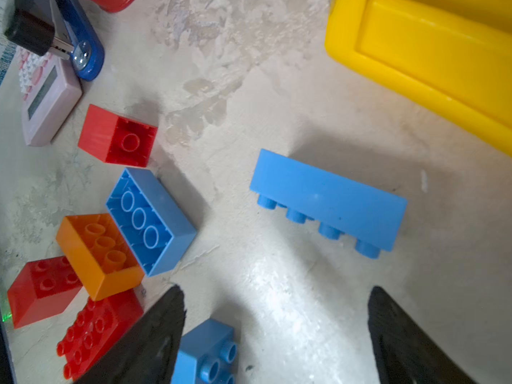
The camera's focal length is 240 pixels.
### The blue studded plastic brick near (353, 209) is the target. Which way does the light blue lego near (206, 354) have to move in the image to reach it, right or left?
right

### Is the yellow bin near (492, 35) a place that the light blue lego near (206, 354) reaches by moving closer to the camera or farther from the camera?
closer

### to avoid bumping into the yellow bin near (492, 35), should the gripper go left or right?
left

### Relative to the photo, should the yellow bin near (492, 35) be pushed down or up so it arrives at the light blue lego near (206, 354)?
down

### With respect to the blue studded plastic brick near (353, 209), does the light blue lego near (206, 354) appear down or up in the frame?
down

